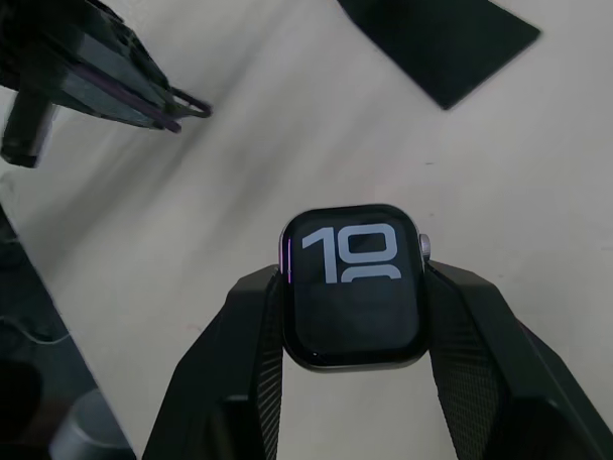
distance from camera to pixel column 282, row 267 (centimetres)	10
distance from camera to pixel column 436, row 94 (centimetres)	20
distance from camera to pixel column 60, row 273 (centimetres)	29
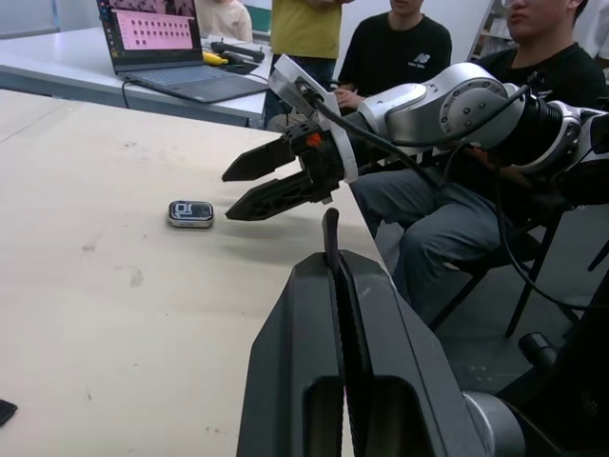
distance from camera to pixel column 319, row 187 (centimetres)	31
distance from camera to pixel column 431, row 257 (centimetres)	96
distance from camera to pixel column 40, row 89 (centimetres)	83
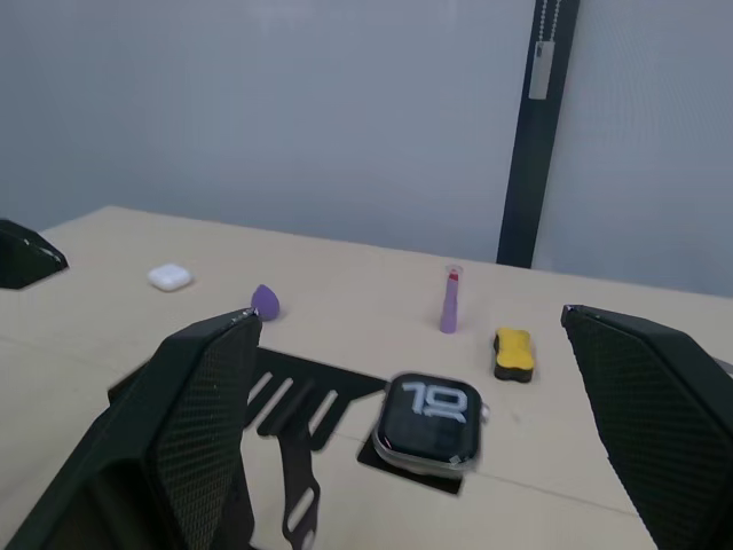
distance from camera to pixel column 515, row 154 (centimetres)	72
distance from camera to pixel column 490, row 139 (centimetres)	73
distance from camera to pixel column 702, row 355 (centimetres)	7
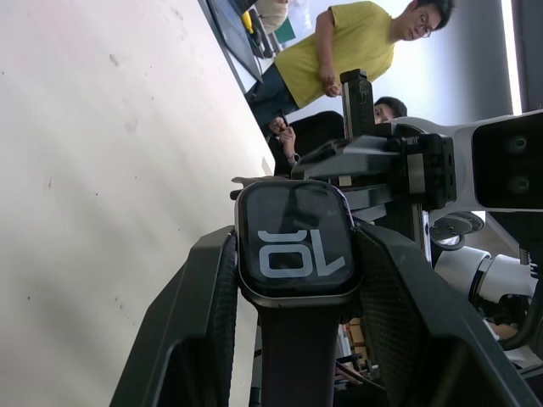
distance from camera to pixel column 495, row 266 (centimetres)	32
distance from camera to pixel column 352, row 117 (centimetres)	17
distance from camera to pixel column 53, row 328 (centimetres)	13
